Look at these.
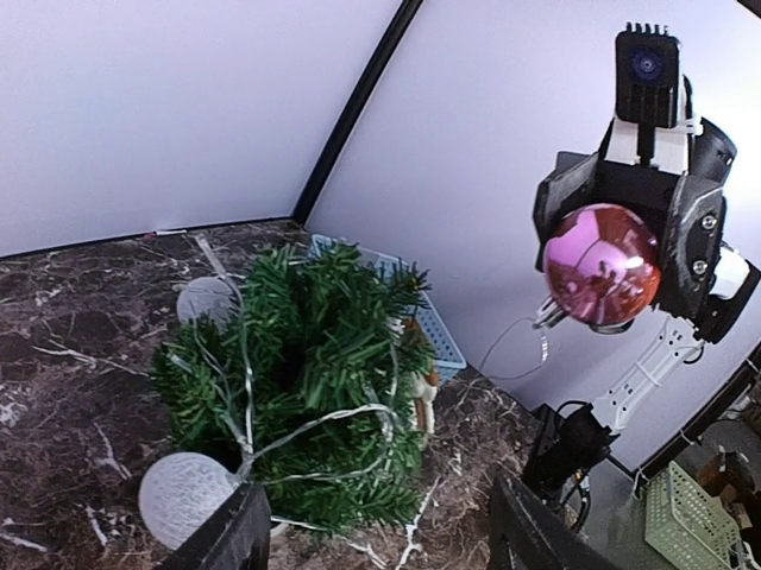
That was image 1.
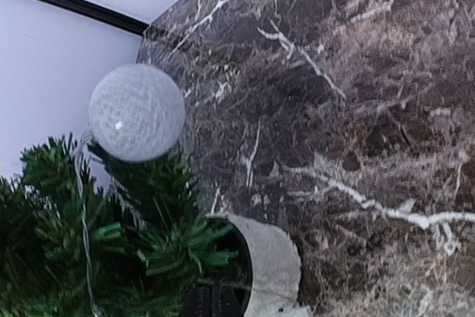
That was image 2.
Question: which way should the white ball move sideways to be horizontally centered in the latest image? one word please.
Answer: right

